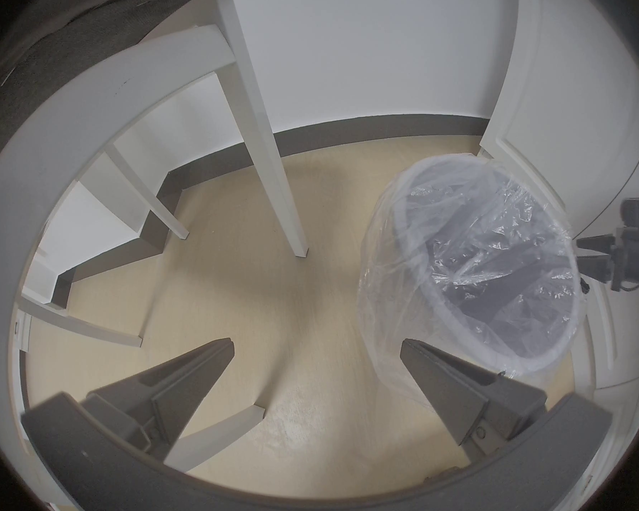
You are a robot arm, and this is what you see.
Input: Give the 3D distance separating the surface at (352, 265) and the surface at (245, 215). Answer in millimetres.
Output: 316 millimetres
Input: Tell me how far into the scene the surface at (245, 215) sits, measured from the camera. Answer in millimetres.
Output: 478 millimetres
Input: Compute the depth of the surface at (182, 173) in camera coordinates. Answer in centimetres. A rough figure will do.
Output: 52 centimetres
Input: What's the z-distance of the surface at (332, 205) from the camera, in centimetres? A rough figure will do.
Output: 47 centimetres
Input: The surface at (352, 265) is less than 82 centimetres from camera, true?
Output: Yes
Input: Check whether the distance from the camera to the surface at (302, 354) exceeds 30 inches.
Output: No
